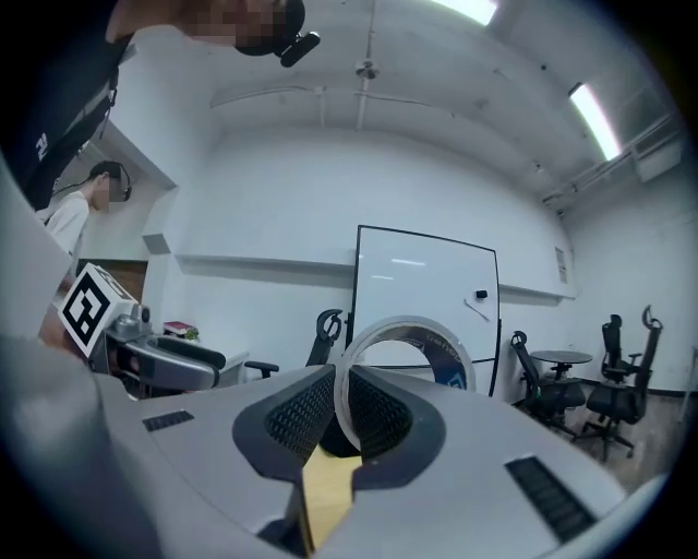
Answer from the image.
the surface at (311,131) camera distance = 135.4 cm.
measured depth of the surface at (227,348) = 110.6 cm.
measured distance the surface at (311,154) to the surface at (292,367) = 184.8 cm.
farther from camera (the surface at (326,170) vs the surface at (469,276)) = The surface at (326,170).
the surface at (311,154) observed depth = 129.8 cm.
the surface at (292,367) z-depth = 112.9 cm.
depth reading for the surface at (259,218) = 115.7 cm.
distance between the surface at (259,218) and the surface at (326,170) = 71.0 cm.
